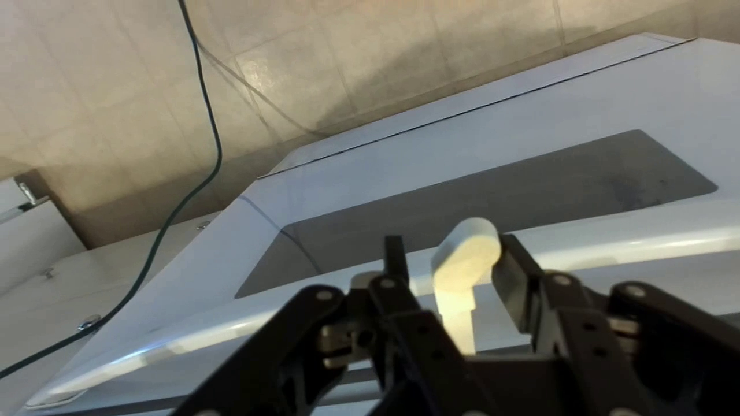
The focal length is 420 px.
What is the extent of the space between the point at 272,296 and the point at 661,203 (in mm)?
276

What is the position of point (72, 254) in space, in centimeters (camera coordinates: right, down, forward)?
(-91.7, 13.4, 129.7)

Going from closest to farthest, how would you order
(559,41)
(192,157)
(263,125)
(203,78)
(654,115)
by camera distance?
(654,115), (559,41), (203,78), (263,125), (192,157)

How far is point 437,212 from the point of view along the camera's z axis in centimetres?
41.1

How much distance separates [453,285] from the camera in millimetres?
170

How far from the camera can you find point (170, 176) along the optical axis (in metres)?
1.201

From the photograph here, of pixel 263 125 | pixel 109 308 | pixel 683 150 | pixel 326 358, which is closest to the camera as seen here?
pixel 326 358

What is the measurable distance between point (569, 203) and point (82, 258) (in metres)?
1.185

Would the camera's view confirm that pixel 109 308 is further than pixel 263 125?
No

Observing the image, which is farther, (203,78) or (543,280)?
(203,78)

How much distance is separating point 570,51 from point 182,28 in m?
0.881

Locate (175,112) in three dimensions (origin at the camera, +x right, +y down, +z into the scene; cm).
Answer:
(-51.6, -25.6, 111.1)

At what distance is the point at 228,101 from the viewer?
1.070m

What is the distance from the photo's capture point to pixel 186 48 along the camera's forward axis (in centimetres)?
103.0

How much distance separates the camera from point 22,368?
1.932ft

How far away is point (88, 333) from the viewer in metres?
0.616

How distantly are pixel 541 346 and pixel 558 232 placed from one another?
0.122 m

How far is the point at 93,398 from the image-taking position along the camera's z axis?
1.099 ft

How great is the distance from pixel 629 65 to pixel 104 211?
1.393 m

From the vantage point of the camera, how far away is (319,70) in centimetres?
99.5

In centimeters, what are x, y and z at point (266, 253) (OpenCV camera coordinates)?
(-11.9, 4.8, 47.4)

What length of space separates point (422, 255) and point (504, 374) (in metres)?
0.155

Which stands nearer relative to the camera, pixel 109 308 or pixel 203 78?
pixel 109 308
